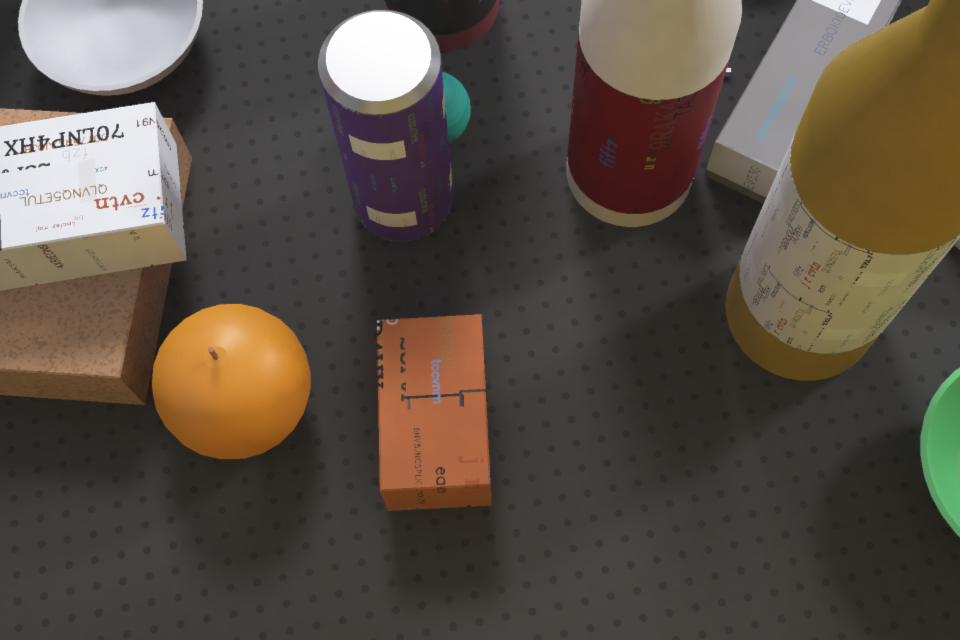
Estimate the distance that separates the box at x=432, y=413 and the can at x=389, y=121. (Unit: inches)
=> 5.3
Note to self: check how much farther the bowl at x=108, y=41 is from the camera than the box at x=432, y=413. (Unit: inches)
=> 4.9
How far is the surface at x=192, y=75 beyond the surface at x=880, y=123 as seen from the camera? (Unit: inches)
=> 10.3
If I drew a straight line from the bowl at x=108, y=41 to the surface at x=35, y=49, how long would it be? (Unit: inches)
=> 1.6
